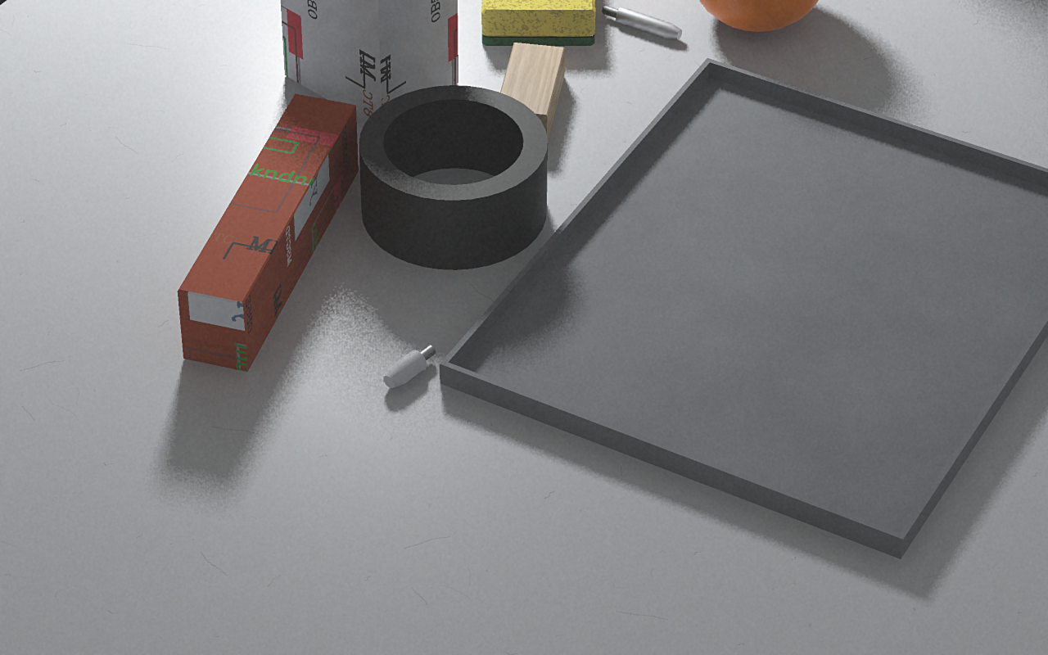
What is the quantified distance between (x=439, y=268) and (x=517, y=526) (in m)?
0.20

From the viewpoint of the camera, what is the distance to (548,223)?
1.71 meters

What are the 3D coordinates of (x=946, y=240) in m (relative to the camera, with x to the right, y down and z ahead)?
(0.230, -0.047, 1.691)

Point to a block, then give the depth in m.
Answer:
(535, 79), 1.770 m

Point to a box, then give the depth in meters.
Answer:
[268, 233], 1.622 meters

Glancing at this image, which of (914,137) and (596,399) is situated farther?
(914,137)

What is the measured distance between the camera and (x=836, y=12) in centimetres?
185.8

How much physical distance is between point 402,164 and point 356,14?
0.09m

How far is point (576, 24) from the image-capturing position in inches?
71.62

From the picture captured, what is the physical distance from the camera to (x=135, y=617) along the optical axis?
147.8 cm

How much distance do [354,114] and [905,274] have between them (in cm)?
31.4

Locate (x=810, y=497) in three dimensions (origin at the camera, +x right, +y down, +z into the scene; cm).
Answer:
(14.2, 8.4, 153.8)

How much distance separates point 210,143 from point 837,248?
360 mm

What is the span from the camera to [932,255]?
1.68 m

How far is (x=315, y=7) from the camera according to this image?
1751 millimetres

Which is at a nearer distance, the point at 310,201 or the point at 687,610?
the point at 687,610

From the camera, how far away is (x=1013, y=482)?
5.091 feet

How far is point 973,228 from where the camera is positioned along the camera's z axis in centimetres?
169.9
